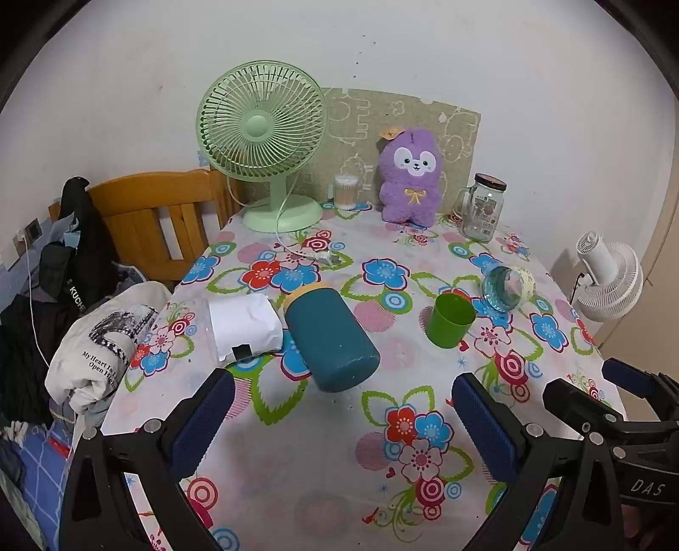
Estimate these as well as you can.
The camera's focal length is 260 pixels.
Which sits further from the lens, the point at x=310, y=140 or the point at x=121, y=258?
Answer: the point at x=121, y=258
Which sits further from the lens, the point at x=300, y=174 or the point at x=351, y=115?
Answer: the point at x=300, y=174
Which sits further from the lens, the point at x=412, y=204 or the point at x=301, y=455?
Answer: the point at x=412, y=204
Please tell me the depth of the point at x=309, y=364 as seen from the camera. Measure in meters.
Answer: about 0.238 m
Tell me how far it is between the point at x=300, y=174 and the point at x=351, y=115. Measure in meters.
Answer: about 0.191 m
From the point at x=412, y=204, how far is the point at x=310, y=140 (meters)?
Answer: about 0.247 m
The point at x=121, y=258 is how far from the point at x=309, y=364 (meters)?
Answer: about 0.906 m
